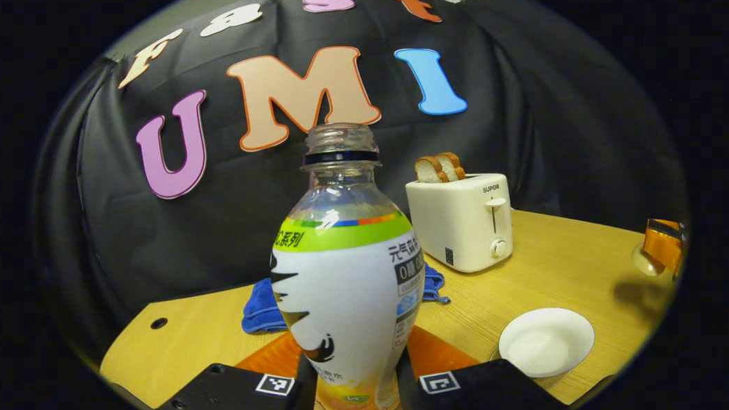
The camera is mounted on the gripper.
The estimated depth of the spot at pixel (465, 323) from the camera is 9 inches.
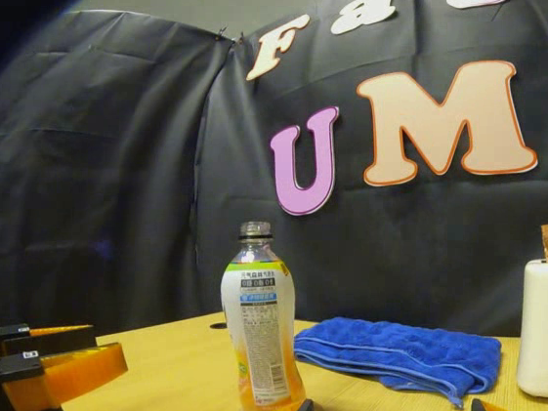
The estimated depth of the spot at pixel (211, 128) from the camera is 46 inches.
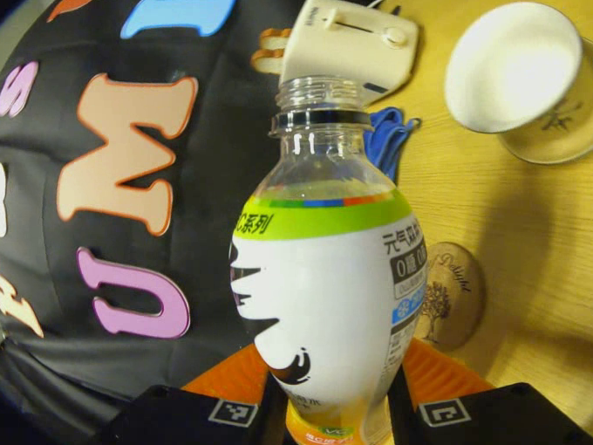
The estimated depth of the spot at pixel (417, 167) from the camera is 11 inches.
